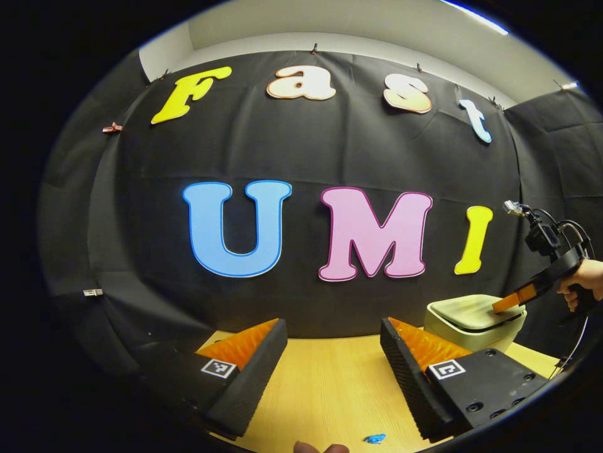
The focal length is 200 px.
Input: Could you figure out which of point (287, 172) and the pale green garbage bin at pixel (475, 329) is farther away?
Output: point (287, 172)
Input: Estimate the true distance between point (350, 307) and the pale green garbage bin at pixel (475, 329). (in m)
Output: around 0.417 meters
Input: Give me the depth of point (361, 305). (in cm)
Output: around 59.1 centimeters
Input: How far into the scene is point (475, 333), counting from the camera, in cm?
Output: around 19.8 centimeters
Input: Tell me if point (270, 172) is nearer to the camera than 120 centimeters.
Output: yes
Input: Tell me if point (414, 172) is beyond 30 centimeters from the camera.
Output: yes
